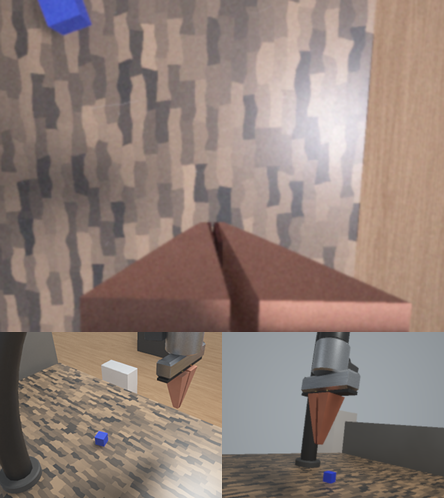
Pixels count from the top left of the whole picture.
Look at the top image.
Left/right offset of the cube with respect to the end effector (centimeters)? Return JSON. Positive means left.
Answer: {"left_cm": 10.2}
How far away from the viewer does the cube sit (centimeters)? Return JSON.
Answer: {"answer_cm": 21.3}
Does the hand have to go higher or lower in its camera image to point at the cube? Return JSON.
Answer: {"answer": "up"}
